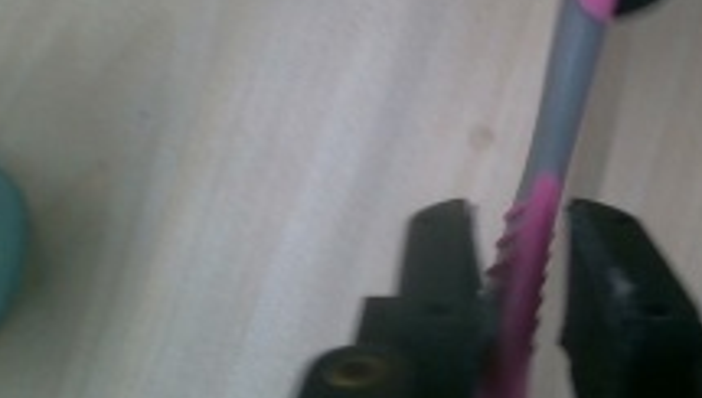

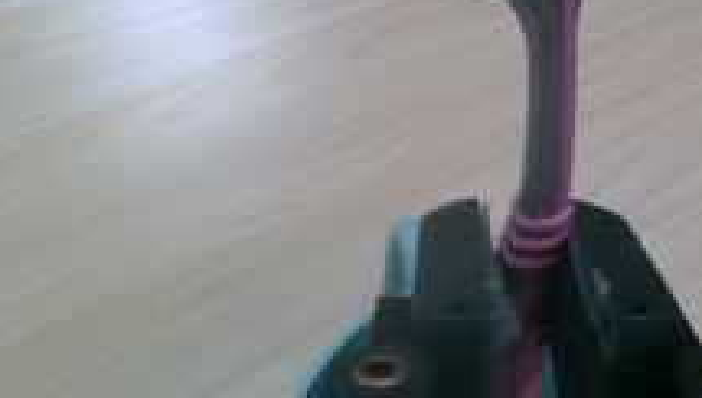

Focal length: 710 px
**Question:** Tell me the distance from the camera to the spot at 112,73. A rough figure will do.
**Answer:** 32 cm.

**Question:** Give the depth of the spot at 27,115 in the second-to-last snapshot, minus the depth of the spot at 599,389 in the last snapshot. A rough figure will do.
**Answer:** 12 cm.

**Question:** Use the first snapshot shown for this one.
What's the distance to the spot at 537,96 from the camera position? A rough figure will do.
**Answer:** 18 cm.

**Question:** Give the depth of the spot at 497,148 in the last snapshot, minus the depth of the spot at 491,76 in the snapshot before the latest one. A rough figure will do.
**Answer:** 13 cm.

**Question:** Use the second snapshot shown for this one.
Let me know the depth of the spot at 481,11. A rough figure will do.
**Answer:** 37 cm.

